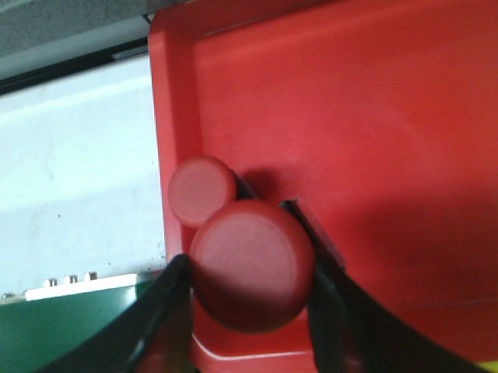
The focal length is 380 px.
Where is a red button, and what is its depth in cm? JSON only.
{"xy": [251, 252], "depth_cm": 10.8}
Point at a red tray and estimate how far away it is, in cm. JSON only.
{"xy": [353, 108], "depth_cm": 26.4}
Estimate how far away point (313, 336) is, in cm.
10.5
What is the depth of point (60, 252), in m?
0.307
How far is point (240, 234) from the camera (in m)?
0.110
